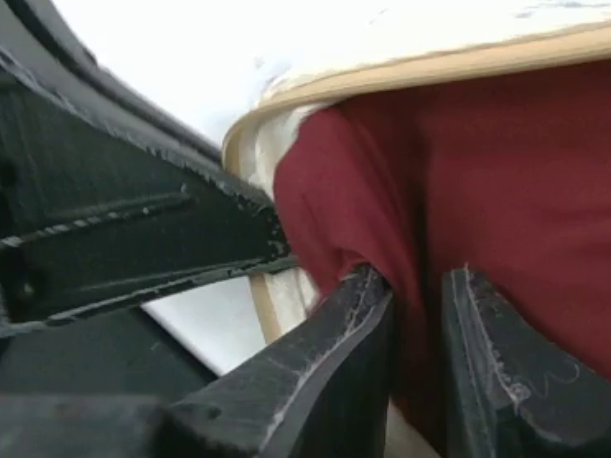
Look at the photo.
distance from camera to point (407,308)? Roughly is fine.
13 cm
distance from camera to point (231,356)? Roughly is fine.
30 cm
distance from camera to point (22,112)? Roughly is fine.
19 cm
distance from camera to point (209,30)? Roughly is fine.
33 cm
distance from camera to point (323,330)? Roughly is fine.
11 cm
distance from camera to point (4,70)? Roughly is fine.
18 cm
